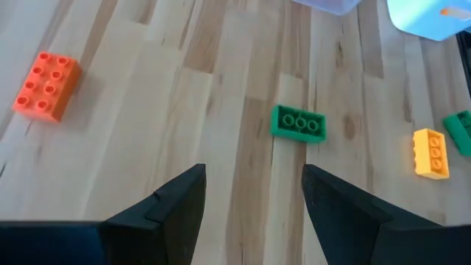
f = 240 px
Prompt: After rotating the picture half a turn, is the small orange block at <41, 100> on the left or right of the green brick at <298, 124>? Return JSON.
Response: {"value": "right"}

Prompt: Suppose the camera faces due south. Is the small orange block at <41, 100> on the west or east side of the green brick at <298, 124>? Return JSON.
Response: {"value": "east"}

